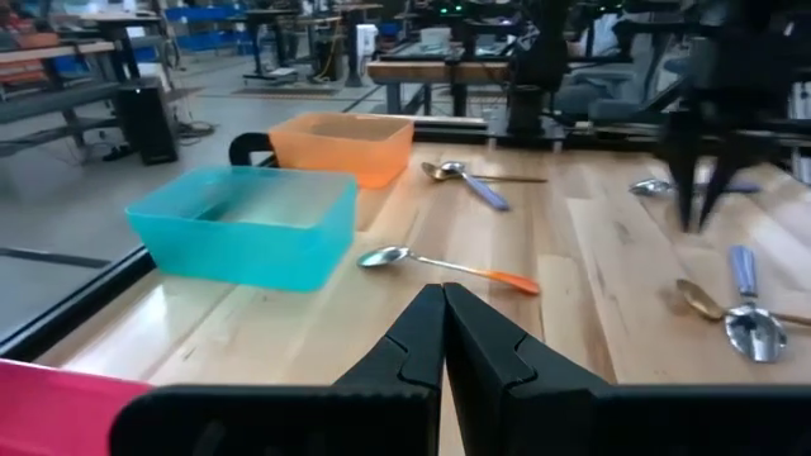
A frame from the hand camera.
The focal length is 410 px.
**In the end effector frame, what up/down move lines me up with the gold spoon at column 702, row 303? No need to be exact.**
4 in down

**In the direction the fingers point, how far is the gold spoon at column 702, row 303 ahead of the jaws? No need to be exact.**
about 7 in

**How far do I shift left or right to line up with the gold spoon at column 702, row 303? No need to be exact.**
9 in right

